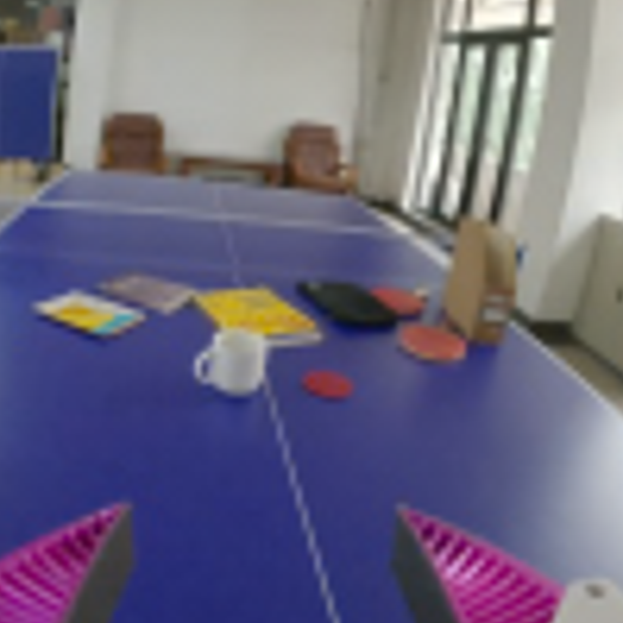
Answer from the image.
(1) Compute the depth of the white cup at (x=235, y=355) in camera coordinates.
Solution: 2.9 ft
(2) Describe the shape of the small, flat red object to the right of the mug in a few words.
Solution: A flat, round disc.
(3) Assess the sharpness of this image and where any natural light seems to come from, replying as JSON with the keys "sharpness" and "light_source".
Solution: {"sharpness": "blurry", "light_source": "tall windows or glass doors on the right"}
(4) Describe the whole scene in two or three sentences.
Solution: A blue table tennis table with white lines fills most of the view, holding a white mug, some books or booklets, a black item, several reddish flat objects and a brown cardboard-like holder. Behind it are two brown chairs against a white wall, with tall dark-framed windows or doors on the right. Two pink and grey gripper fingers reach in from the bottom corners.
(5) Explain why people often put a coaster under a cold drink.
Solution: A coaster catches the condensation that drips off the glass, so it doesn't leave water marks on the table.
